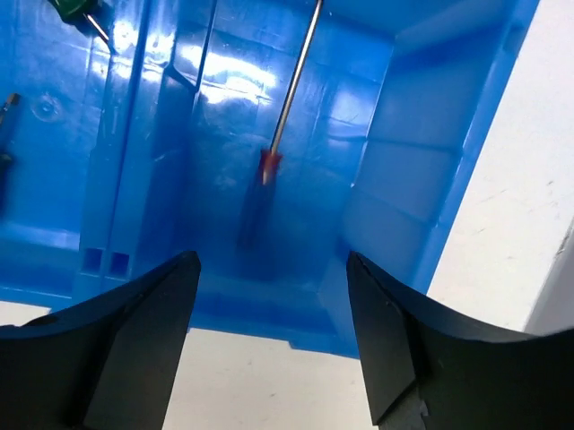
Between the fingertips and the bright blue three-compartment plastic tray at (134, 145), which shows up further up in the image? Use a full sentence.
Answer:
The bright blue three-compartment plastic tray at (134, 145) is further up in the image.
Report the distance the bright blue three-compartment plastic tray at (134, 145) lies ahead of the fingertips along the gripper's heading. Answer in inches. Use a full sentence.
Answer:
The gripper's remaining advance to be level with the bright blue three-compartment plastic tray at (134, 145) is 1.0 inches.
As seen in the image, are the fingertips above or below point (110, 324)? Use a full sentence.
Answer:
In the image, the fingertips are above point (110, 324).
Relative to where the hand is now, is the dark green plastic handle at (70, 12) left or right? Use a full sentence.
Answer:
Relative to the gripper, the dark green plastic handle at (70, 12) is on the left.
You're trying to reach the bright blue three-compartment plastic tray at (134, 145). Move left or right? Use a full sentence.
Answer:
Horizontally, the bright blue three-compartment plastic tray at (134, 145) is offset from the gripper to the left.
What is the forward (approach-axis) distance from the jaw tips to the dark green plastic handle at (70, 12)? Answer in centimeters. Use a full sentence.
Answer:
Counting only the direction the gripper points, the dark green plastic handle at (70, 12) is ahead of the jaw tips by 14.0 centimeters.
